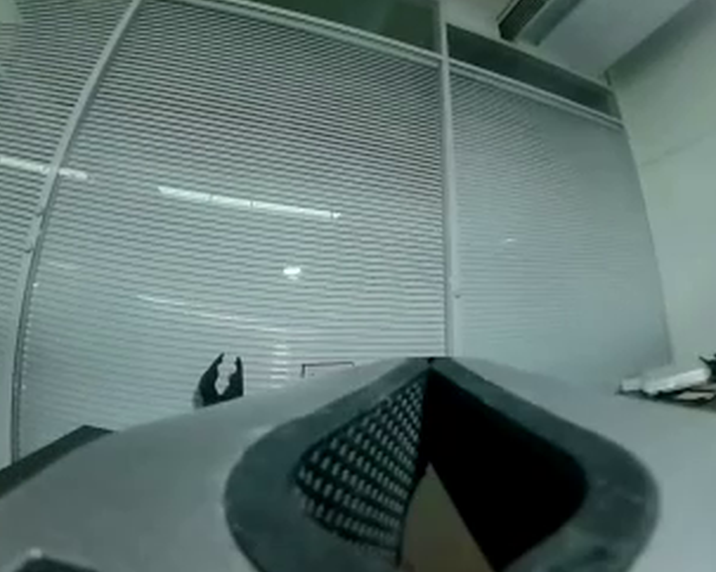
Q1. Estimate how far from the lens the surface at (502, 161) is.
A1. 135 cm

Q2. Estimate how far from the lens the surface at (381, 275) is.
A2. 117 cm

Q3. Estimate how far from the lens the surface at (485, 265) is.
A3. 127 cm

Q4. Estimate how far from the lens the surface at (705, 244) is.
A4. 125 cm

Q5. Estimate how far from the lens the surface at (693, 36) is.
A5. 109 cm

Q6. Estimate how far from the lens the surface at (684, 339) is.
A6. 139 cm

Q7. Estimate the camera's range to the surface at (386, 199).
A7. 120 cm

